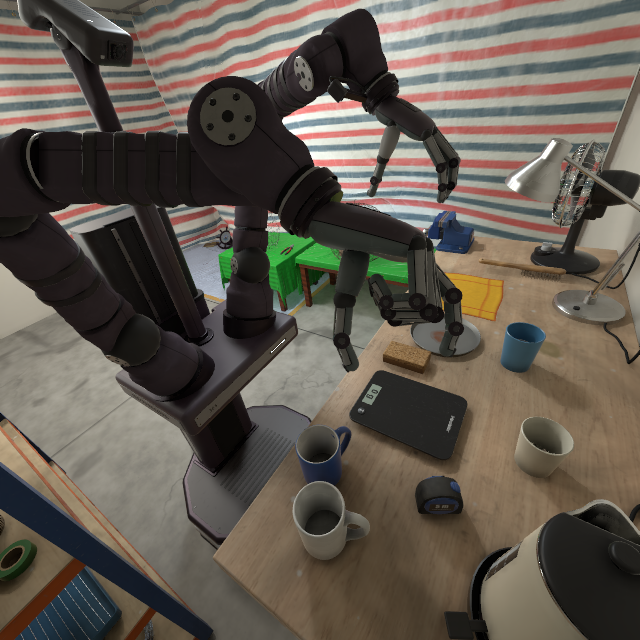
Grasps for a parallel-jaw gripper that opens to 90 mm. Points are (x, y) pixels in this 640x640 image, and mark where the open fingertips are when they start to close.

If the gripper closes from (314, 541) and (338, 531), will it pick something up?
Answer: No

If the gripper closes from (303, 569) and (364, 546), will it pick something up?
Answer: No

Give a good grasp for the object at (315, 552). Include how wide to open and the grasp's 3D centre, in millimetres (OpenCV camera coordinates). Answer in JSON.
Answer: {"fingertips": [[300, 548], [351, 525]], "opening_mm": 90, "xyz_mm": [11, 361, 520]}

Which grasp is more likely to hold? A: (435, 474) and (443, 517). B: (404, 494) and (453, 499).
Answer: A

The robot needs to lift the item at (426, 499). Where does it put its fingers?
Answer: [[430, 474], [445, 518]]

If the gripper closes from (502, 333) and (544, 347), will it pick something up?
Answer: Yes

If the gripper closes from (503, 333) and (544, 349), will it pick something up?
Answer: Yes

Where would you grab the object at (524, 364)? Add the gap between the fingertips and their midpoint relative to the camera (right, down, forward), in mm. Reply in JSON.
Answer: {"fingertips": [[500, 336], [544, 348]], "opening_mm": 90, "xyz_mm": [481, 53, 744]}

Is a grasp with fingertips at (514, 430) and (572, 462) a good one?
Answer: Yes

